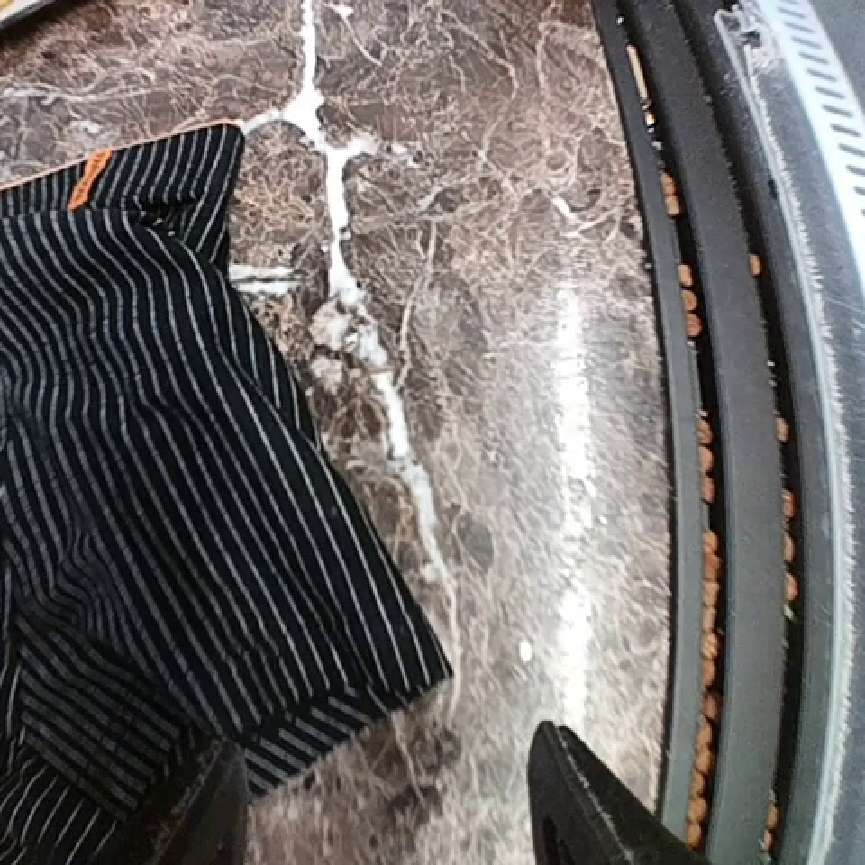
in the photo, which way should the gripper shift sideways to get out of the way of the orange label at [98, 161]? right
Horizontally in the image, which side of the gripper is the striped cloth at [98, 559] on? left
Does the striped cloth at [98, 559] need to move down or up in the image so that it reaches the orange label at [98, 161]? up
